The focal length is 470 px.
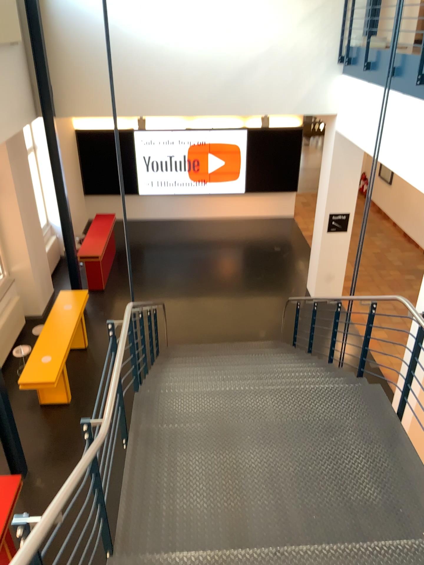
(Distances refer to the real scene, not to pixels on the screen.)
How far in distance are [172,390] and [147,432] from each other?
636 mm

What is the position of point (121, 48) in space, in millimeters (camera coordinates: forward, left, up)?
(4215, 802, 2039)

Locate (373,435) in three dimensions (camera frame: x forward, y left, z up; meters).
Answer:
(3.62, -1.25, -1.22)

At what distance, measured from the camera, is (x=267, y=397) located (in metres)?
4.05

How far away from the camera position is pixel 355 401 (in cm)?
394

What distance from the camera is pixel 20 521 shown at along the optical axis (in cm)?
160

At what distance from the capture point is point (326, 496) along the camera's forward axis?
314 centimetres

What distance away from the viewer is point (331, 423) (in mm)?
3738

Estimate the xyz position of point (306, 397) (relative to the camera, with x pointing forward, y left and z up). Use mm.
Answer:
(4016, -817, -1031)

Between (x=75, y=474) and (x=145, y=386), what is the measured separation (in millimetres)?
2728

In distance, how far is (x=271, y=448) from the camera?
352 centimetres

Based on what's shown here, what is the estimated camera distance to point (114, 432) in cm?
326

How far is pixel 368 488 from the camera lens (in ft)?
10.5

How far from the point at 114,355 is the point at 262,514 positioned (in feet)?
4.60

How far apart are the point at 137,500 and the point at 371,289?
282 centimetres

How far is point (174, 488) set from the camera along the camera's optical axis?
320 cm
